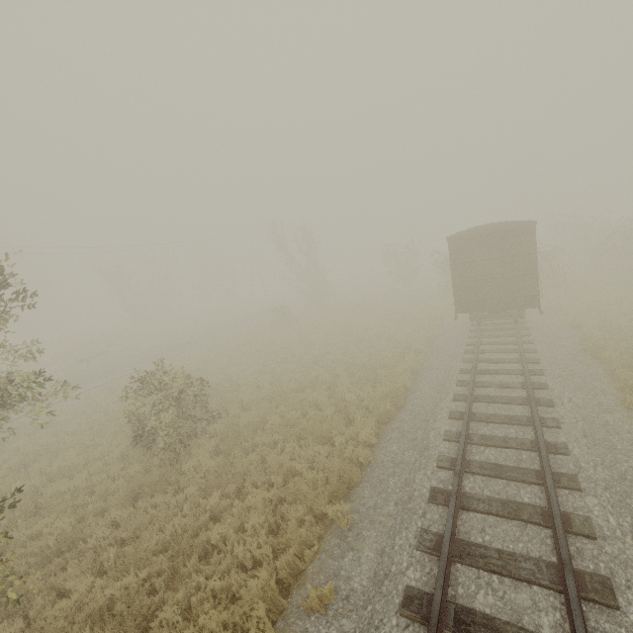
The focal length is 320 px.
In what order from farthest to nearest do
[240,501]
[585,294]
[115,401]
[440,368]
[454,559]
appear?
1. [585,294]
2. [115,401]
3. [440,368]
4. [240,501]
5. [454,559]

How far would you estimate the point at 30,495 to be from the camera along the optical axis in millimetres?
9352

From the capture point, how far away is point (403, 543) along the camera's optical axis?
5.38 metres

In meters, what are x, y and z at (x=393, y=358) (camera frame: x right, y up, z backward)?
(3.55, -1.95, -14.66)

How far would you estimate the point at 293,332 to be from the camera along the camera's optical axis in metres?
23.7

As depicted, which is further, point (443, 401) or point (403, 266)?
point (403, 266)

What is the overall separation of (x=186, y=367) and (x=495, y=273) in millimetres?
17961

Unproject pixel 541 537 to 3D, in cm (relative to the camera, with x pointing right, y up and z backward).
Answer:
(357, -351, -503)

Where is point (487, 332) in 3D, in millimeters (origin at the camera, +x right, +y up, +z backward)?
(8170, -781, -15156)

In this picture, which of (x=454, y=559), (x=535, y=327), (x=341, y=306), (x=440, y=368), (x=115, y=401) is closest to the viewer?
(x=454, y=559)

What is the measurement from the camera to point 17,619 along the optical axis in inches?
219

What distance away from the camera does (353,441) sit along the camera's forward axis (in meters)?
9.23

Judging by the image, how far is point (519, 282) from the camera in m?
13.7

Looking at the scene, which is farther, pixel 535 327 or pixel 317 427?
pixel 535 327

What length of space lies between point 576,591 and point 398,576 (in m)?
2.26

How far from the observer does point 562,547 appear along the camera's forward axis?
459cm

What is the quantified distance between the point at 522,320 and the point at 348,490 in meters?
13.2

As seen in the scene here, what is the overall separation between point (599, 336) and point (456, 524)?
11627 millimetres

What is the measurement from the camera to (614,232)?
23438mm

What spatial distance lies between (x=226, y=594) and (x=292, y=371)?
10.8 m

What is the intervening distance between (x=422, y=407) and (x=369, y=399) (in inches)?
86.8

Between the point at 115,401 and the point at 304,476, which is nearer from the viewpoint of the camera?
the point at 304,476
